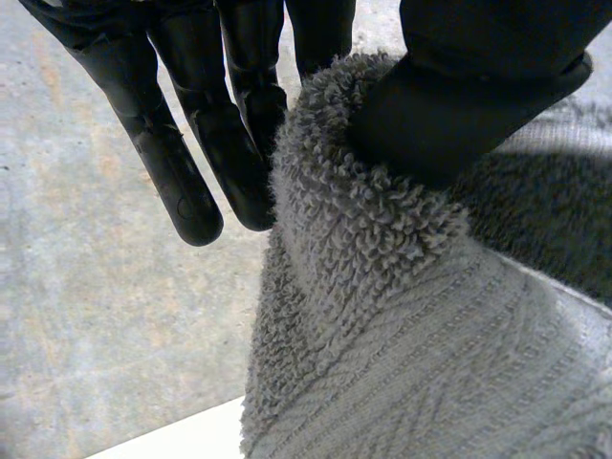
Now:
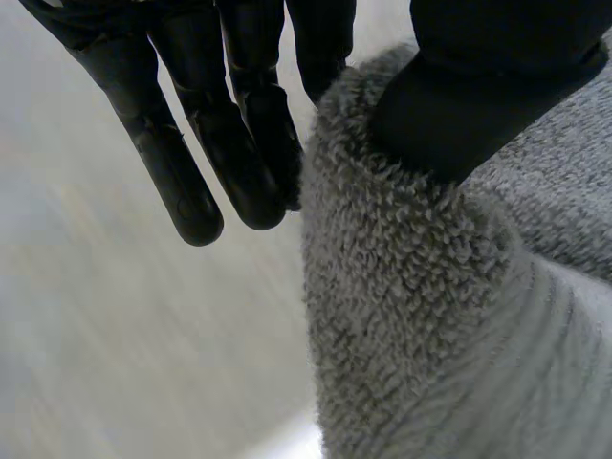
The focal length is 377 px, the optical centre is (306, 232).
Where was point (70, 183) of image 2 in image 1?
[105, 135]
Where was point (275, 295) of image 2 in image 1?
[261, 268]
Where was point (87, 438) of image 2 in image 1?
[76, 353]
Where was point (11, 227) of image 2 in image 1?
[51, 162]
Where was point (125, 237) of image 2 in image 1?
[142, 191]
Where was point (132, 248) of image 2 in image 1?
[145, 201]
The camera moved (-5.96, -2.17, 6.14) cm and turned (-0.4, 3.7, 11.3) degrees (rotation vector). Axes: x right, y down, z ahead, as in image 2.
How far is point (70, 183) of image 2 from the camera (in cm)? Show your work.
In image 1: (105, 135)
Lens distortion: small
Without the rotation = (105, 135) rotated by (0.4, -3.7, -11.3) degrees = (56, 174)
Disparity in x = 56 − 70 = -14 px
Pixels from centre = 56 − 306 = -250 px
Depth = (focal length × move right − pixels from centre × move ahead) ÷ disparity = (377 × (-5.96) − (-250) × 6.14) ÷ (-14) = (-2246.92 − (-1535)) ÷ (-14) = -711.92 ÷ (-14) = 50.9 cm
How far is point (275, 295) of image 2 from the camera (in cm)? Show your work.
In image 1: (261, 268)
Lens distortion: small
Without the rotation = (261, 268) rotated by (0.4, -3.7, -11.3) degrees = (244, 276)
Disparity in x = 244 − 275 = -31 px
Pixels from centre = 244 − 306 = -62 px
Depth = (focal length × move right − pixels from centre × move ahead) ÷ disparity = (377 × (-5.96) − (-62) × 6.14) ÷ (-31) = (-2246.92 − (-380.68)) ÷ (-31) = -1866.24 ÷ (-31) = 60.2 cm
